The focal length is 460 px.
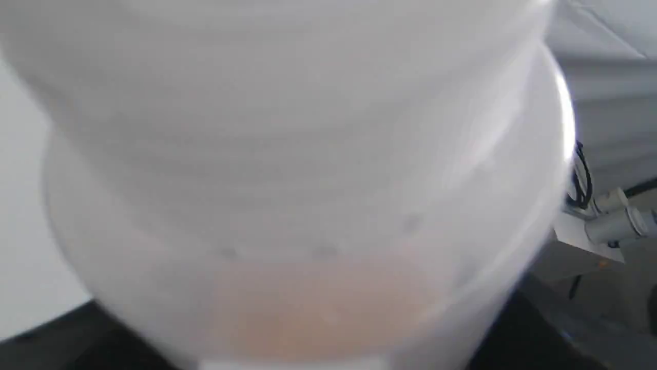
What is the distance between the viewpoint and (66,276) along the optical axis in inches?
12.04

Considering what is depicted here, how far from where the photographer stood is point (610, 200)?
4.103 feet

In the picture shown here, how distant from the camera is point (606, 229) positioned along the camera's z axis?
4.021 feet

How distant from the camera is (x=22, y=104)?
1.072 feet

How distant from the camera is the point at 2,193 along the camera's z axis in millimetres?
298

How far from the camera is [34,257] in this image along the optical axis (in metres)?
0.30

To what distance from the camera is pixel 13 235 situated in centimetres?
29.3

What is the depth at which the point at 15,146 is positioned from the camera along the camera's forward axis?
0.31 metres

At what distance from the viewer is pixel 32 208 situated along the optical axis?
0.31 metres
